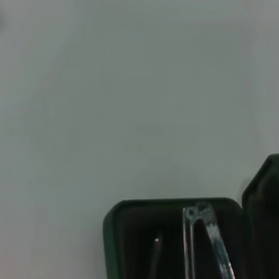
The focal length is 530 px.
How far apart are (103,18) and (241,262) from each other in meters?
0.145

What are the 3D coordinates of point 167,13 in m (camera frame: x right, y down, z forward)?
(0.015, -0.070, 0.300)

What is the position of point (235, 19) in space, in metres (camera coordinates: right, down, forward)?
(0.055, -0.070, 0.311)

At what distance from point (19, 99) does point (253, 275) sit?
0.449 ft

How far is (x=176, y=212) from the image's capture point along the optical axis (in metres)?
0.249

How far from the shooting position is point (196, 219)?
0.815ft

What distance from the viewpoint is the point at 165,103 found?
28.0 centimetres

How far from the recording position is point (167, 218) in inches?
9.71

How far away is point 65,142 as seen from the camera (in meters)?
0.259

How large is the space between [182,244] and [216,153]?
56 mm

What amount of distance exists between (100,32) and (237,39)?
8.0 cm

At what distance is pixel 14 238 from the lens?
23.7 cm

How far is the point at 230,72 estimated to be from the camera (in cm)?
29.7

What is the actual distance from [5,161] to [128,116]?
65mm

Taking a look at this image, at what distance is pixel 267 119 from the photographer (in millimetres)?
293

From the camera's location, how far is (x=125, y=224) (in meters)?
0.242

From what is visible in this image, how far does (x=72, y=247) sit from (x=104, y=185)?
33mm

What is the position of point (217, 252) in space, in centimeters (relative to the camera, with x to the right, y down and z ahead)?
(3.5, 5.2, 24.5)
